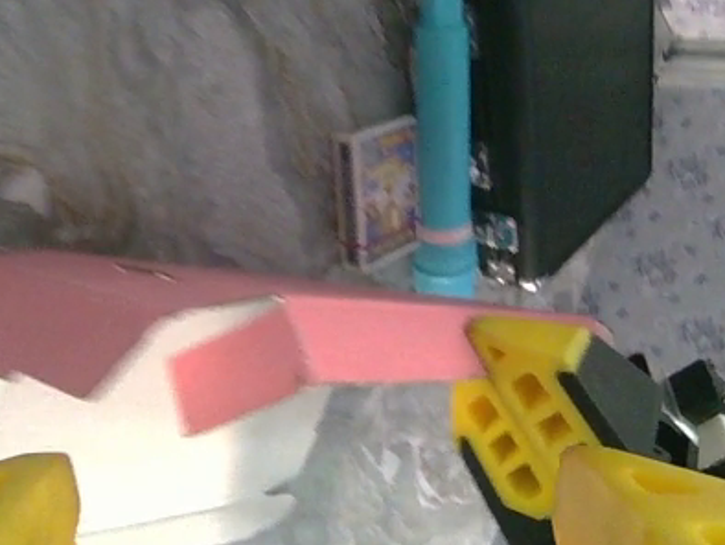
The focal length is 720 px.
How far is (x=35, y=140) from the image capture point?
11.63 inches

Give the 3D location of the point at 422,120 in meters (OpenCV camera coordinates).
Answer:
(0.037, -0.096, 0.453)

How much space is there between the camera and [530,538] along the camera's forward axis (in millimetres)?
231

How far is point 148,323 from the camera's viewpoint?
0.536 ft

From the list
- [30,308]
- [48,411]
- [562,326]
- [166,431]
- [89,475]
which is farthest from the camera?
[166,431]

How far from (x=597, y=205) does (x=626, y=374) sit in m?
0.356

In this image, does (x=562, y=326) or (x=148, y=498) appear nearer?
(x=562, y=326)

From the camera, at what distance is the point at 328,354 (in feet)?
0.617

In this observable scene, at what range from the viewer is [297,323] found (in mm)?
186

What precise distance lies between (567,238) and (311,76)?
25.0cm

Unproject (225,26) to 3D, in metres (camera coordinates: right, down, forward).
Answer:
(-0.069, -0.124, 0.353)

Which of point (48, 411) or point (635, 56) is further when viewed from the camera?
point (635, 56)

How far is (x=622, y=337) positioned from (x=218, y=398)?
0.714 m

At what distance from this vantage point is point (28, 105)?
0.949ft

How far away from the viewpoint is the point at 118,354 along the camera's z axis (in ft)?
0.525

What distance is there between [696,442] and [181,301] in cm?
20.7

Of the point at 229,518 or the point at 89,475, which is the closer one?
the point at 89,475

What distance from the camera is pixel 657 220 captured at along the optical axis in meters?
0.834

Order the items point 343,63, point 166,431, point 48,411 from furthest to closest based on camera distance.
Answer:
point 343,63
point 166,431
point 48,411

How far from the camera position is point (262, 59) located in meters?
0.376

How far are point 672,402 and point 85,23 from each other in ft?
0.942

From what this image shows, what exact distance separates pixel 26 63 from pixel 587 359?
0.244 m

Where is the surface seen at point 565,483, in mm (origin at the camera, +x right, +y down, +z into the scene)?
(25, 26, 94)
